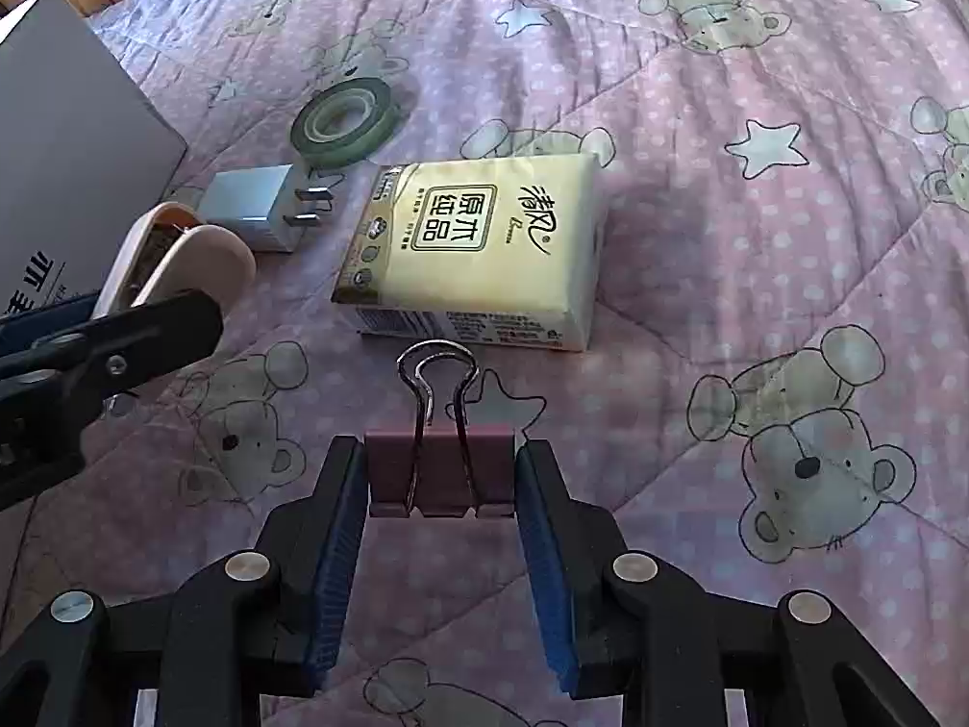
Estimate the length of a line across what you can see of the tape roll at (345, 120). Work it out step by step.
True span ≈ 4.7 cm
Opposite edges: (297, 151), (392, 96)
Span in pixels = sqrt((392 - 297)^2 + (151 - 96)^2) = 110 px
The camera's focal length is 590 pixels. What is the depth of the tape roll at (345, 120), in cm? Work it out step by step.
Depth = focal length * true span / span in pixels = 590 * 4.7 / 110 = 25.2 cm
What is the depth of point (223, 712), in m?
0.049
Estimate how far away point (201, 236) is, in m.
0.148
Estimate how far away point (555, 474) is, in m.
0.106
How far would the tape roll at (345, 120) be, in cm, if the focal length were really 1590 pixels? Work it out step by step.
Depth = focal length * true span / span in pixels = 1590 * 4.7 / 110 = 67.9 cm
